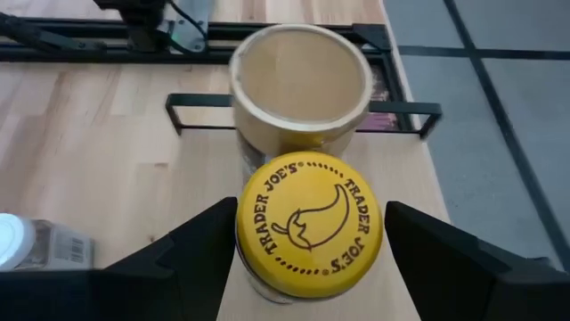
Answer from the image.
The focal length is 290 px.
Operator: Camera frame question: should the TCP go up or down to point at the jar at (x=42, y=245)?
Robot: To point right at the jar at (x=42, y=245), the image-frame shift for the gripper is down.
Operator: How far sideways must you move the gripper to be aligned with the yellow lid (meters)?
Robot: Measured left/right from the fingertips, the yellow lid sits 0.003 m left.
Operator: From the fingertips, how far forward (along the gripper axis) is the jar at (x=42, y=245) (meters)?
Robot: The approach depth from the fingertips to the jar at (x=42, y=245) is about 0.104 m.
